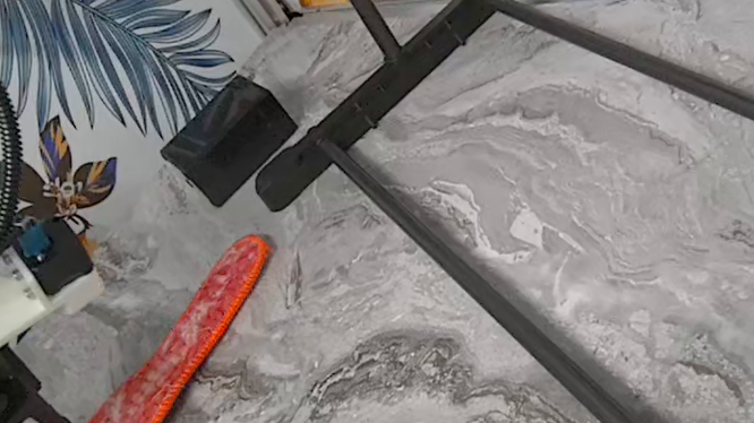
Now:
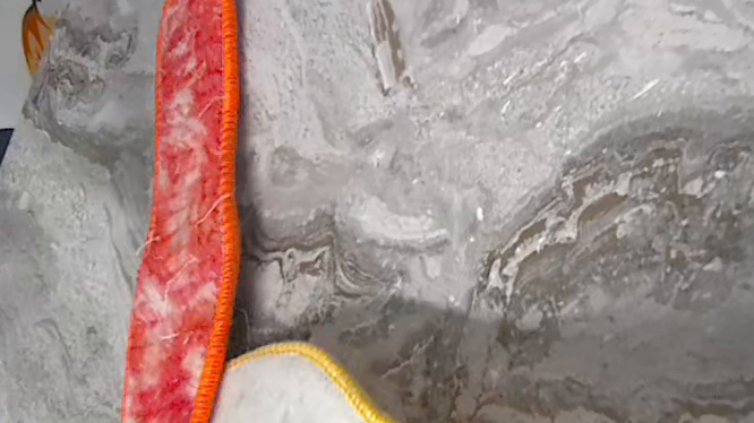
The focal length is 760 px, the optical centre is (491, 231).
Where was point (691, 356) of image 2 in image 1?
out of view
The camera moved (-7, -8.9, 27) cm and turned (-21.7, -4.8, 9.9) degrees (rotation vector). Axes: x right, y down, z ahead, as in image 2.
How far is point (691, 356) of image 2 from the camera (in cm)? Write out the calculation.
Same point in image 1: out of view, so can't triangulate
Depth ≈ 18.6 cm
